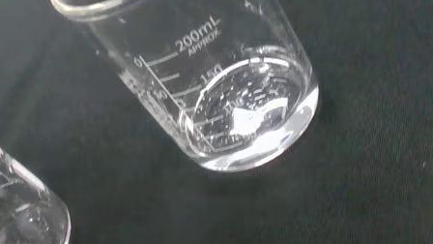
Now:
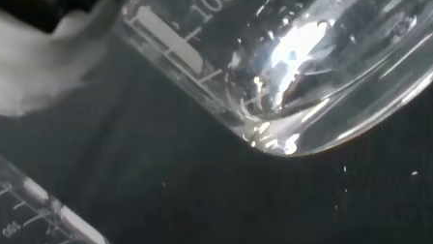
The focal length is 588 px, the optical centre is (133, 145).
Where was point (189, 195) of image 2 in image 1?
[104, 148]
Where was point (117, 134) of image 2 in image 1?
[35, 90]
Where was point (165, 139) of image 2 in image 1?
[81, 100]
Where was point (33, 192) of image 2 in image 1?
out of view
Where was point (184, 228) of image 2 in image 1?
[101, 174]
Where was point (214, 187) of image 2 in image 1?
[124, 144]
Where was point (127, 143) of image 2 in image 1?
[45, 100]
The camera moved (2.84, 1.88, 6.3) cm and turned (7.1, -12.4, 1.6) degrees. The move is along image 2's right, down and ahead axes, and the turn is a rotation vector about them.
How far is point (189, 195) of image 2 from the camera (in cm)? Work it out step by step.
Same point in image 1: (104, 148)
Lens distortion: small
Without the rotation = (104, 148) rotated by (-7.1, 12.4, -1.6) degrees = (234, 221)
Shift in x = 234 - 189 = 45 px
Pixels from centre = 234 - 133 = 101 px
Depth = (focal length · move right - pixels from centre · move ahead) / shift = (588 · 2.84 - 101 · 6.3) / 45 = (1669.92 - 636.3) / 45 = 1033.62 / 45 = 23.0 cm
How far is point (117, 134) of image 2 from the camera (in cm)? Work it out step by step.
Same point in image 1: (35, 90)
Lens distortion: small
Without the rotation = (35, 90) rotated by (-7.1, 12.4, -1.6) degrees = (163, 164)
Shift in x = 163 - 117 = 46 px
Pixels from centre = 163 - 133 = 30 px
Depth = (focal length · move right - pixels from centre · move ahead) / shift = (588 · 2.84 - 30 · 6.3) / 46 = (1669.92 - 189) / 46 = 1480.92 / 46 = 32.2 cm
